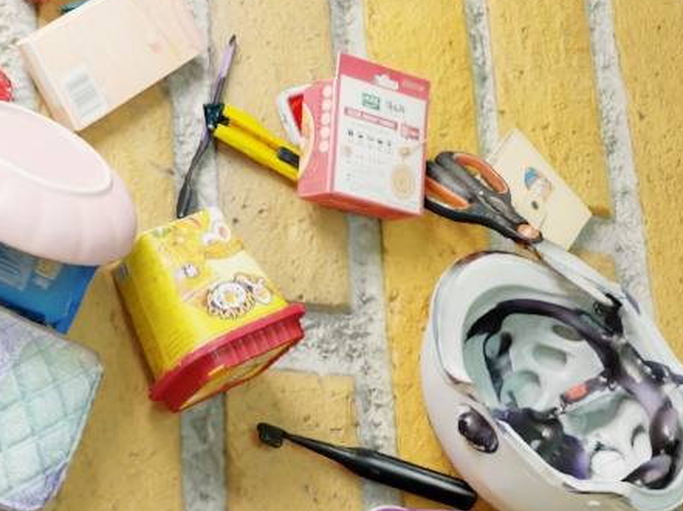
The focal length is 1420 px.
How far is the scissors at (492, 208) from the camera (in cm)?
126.7
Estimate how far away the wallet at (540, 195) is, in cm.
136.7
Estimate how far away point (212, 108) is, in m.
1.209
